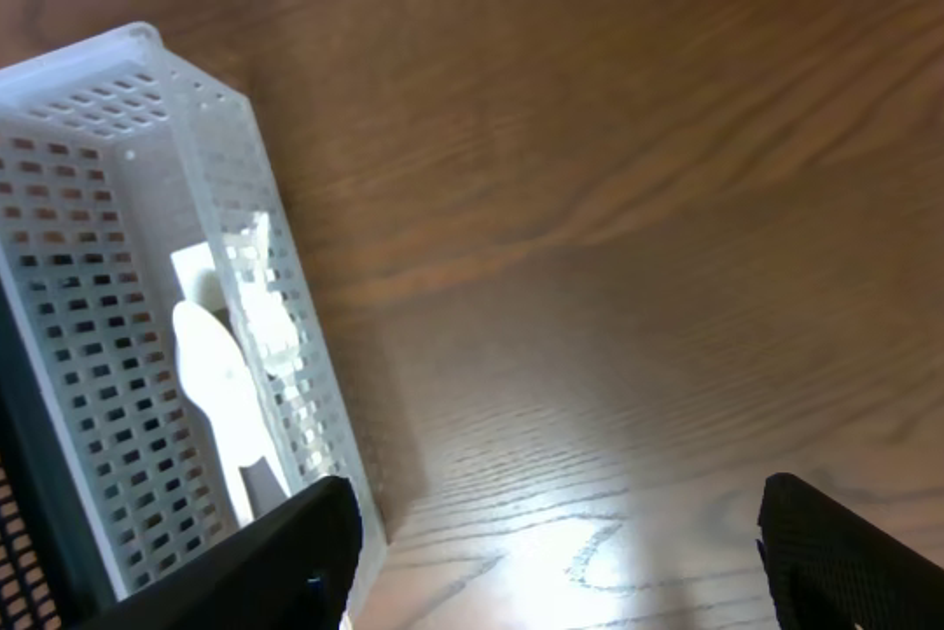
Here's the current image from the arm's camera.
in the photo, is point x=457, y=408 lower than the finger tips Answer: Nope.
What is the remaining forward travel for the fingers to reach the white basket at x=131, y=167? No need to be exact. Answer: Roughly 30 cm ahead of the tips.
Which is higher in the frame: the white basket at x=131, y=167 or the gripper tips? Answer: The white basket at x=131, y=167 is higher in the frame.
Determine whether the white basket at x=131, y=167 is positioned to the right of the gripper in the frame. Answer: Nope.
